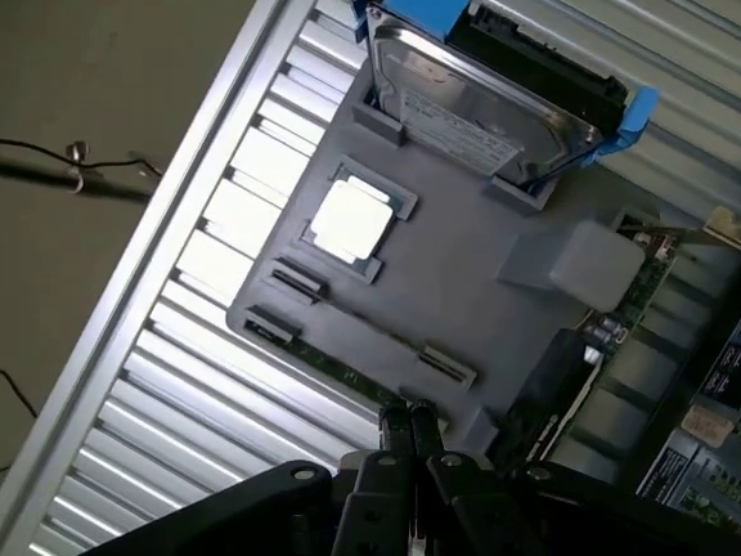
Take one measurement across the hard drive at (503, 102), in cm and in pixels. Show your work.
True size ≈ 9.9 cm
Opposite edges: (368, 30), (590, 149)
Size in the image = √((590 - 368)² + (149 - 30)²) = 252 px
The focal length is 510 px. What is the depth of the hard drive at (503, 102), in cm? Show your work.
Depth = focal length × true size / size in the image = 510 × 9.9 / 252 = 20.0 cm
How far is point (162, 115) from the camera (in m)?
1.189
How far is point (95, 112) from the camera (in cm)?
121.2
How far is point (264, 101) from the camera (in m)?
0.341
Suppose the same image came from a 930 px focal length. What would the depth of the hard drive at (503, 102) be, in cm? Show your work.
Depth = focal length × true size / size in the image = 930 × 9.9 / 252 = 36.5 cm
